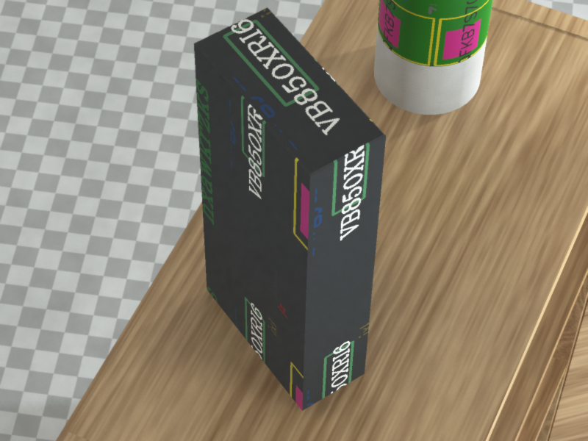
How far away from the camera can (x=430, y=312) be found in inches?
33.07

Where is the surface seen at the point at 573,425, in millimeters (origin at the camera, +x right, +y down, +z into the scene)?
(220, 161, 1305)

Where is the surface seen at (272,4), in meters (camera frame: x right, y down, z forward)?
(-0.022, -0.216, 1.660)

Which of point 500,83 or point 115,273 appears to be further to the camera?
point 115,273

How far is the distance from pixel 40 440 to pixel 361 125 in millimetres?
766

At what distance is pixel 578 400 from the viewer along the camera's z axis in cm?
127.3

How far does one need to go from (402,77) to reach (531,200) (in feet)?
0.317

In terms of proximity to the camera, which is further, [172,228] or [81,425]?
[172,228]

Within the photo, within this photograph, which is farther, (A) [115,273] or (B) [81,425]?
(A) [115,273]

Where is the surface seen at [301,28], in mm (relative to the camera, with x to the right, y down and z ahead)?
(8, -190, 1642)

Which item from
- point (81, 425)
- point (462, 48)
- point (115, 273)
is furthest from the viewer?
point (115, 273)

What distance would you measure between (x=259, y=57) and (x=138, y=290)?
784mm

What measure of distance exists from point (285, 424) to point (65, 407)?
616 millimetres

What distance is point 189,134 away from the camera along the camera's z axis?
5.119 ft

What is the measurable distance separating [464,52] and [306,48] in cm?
10.5

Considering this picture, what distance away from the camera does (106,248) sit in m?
1.481

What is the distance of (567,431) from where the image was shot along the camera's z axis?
1.310 m

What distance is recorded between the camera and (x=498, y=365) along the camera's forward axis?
0.822 meters

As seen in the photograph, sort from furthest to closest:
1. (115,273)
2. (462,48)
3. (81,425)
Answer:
(115,273) → (462,48) → (81,425)

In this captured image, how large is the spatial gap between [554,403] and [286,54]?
2.079ft

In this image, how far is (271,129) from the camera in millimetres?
668

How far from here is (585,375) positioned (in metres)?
1.242

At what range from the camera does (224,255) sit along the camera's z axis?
0.794m
